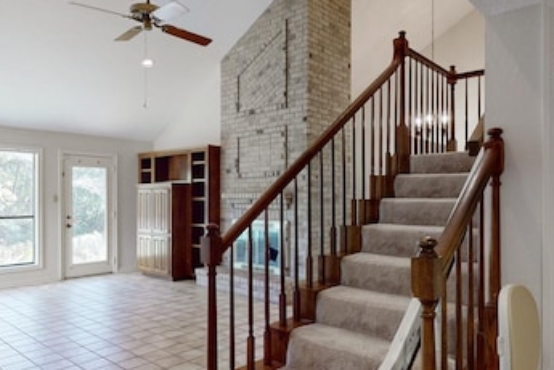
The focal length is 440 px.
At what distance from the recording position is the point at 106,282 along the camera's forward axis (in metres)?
7.53

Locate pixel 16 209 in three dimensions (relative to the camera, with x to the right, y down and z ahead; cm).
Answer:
(-417, 46, 760)

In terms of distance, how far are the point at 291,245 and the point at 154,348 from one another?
248 centimetres

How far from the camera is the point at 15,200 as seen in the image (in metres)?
7.60

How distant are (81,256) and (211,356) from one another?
22.2 feet

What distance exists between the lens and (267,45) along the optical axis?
6.29 metres

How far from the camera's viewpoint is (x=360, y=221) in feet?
10.3

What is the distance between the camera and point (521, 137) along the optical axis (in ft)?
6.17

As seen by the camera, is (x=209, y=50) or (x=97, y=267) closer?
(x=209, y=50)

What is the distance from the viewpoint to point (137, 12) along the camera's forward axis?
13.5 ft

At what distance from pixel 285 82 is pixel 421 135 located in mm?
2181

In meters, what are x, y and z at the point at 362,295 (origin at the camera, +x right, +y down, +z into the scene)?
(0.51, 0.65, 2.51)

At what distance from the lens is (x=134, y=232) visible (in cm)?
876

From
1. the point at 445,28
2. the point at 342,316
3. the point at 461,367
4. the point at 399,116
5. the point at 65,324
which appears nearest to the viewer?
the point at 461,367

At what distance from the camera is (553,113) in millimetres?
1804

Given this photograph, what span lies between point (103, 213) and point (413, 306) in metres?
7.98

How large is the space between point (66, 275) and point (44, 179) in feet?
5.46

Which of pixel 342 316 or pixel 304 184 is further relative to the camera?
pixel 304 184

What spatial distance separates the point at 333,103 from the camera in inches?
238

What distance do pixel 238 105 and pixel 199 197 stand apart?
5.89 feet

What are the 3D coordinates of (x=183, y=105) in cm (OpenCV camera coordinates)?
(-157, -133, 807)

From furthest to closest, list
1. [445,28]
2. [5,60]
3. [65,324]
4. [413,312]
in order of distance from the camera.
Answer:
1. [445,28]
2. [5,60]
3. [65,324]
4. [413,312]

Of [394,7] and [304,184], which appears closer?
[304,184]
